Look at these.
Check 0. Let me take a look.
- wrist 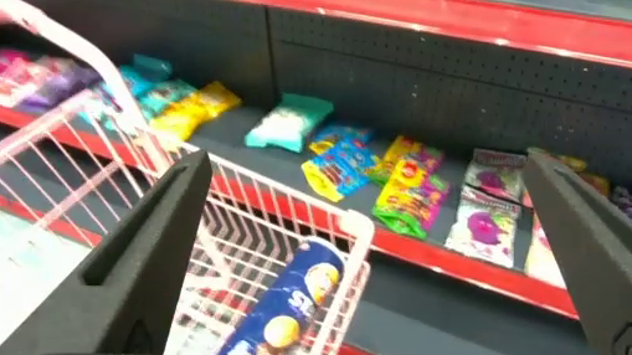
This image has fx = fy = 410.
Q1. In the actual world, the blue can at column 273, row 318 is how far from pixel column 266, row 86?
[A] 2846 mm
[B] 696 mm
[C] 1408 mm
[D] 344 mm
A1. [B]

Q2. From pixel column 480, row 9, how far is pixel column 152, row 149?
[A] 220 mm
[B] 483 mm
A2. [B]

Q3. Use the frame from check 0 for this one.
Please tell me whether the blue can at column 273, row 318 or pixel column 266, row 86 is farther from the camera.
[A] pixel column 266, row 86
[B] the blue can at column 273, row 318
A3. [A]

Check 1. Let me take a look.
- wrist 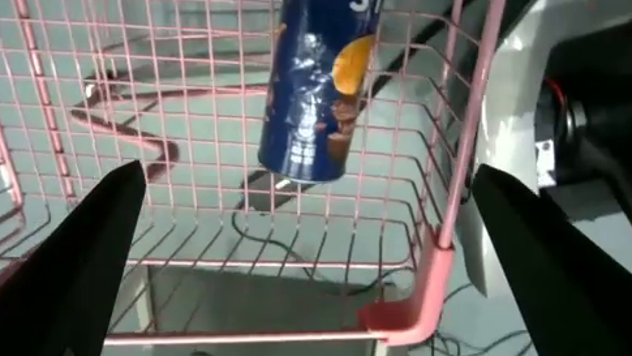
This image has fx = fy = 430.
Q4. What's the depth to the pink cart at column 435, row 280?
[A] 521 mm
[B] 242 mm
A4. [B]

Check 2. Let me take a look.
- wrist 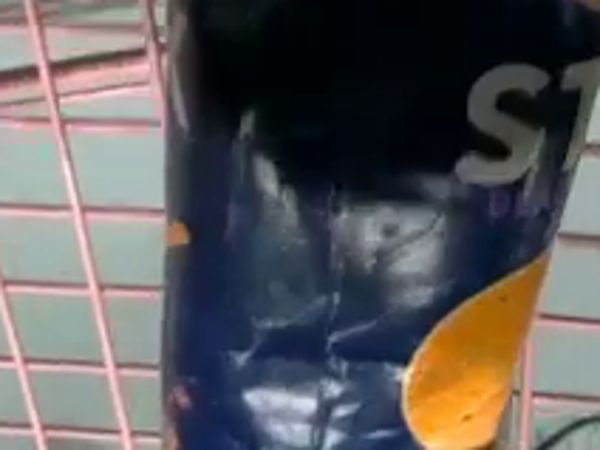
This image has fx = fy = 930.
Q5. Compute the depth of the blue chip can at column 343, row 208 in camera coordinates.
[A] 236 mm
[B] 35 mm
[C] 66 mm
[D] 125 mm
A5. [D]

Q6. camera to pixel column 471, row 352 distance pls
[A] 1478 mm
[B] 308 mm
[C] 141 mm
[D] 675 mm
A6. [C]

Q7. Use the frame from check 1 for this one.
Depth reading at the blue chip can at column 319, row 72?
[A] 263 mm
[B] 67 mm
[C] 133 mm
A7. [A]

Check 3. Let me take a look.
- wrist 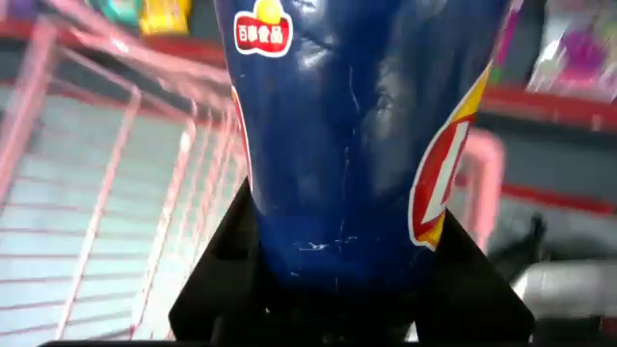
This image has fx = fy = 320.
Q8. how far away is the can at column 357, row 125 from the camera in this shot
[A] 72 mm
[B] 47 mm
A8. [B]

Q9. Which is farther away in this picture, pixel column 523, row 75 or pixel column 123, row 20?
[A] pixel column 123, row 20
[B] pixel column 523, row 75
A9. [A]

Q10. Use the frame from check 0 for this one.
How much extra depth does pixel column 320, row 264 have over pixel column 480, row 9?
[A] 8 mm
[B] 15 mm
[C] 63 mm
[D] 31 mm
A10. [C]

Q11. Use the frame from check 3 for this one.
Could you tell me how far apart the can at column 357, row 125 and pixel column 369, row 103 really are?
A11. 4 mm

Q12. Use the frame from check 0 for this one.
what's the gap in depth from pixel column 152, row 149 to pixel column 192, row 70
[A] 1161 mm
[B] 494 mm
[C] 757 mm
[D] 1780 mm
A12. [B]

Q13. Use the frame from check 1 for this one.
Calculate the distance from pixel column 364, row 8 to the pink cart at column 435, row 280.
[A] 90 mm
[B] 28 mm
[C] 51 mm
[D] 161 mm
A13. [D]

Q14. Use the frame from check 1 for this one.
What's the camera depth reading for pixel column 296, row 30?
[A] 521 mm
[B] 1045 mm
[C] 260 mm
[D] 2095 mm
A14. [C]

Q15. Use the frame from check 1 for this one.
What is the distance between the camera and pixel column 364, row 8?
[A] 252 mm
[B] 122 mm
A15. [A]

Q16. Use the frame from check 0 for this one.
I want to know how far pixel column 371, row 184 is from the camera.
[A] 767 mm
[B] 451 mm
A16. [A]

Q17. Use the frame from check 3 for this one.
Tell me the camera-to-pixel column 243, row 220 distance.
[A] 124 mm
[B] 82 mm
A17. [B]

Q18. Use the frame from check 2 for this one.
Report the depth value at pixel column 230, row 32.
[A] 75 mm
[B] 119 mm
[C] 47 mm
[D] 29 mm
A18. [B]

